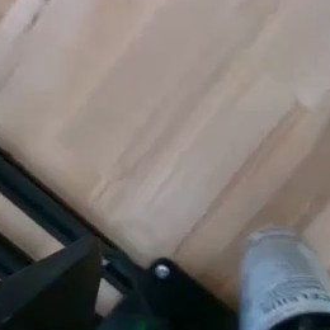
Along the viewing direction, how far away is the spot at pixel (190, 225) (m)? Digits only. 0.315
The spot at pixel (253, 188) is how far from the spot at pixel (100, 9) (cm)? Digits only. 17.5
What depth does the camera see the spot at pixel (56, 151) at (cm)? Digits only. 32.9
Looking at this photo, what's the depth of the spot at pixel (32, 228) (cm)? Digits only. 33.4
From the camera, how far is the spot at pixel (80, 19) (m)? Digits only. 0.318
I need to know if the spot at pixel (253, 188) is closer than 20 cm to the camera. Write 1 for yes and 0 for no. 0
